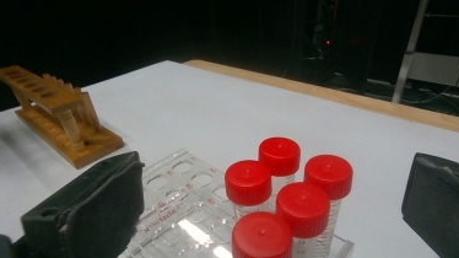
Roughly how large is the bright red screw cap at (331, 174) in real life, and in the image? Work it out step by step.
Physical span ~ 2.1 cm
Endpoints: (310, 160), (350, 188)
Span in the image = sqrt((350 - 310)**2 + (188 - 160)**2) = 49 px
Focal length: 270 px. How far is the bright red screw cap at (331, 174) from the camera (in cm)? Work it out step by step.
Depth = focal length * physical span / span in the image = 270 * 2.1 / 49 = 11.6 cm
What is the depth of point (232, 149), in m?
0.36
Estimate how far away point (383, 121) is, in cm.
40.1
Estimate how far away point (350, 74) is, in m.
1.84
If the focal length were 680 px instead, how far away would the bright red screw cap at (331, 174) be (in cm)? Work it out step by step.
Depth = focal length * physical span / span in the image = 680 * 2.1 / 49 = 29.1 cm
